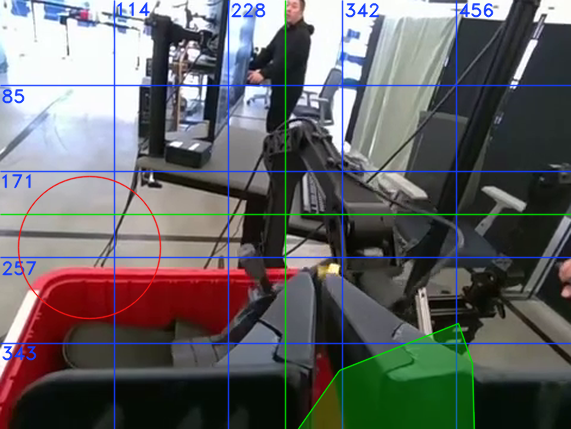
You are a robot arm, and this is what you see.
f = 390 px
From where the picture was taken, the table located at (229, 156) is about 134 centimetres away.
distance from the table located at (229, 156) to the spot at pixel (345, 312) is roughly 129 centimetres
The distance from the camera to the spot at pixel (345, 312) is 8 centimetres.
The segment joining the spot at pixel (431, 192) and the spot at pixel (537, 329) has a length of 115 centimetres.
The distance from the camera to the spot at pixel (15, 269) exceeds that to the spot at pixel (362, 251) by 169 centimetres.
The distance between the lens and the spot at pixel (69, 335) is 54 centimetres.
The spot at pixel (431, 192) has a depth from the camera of 220 centimetres.
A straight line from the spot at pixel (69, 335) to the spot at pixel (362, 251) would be 43 centimetres long.
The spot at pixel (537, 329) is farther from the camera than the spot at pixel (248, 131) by 76 centimetres.
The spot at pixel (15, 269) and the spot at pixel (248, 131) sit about 161 centimetres from each other.
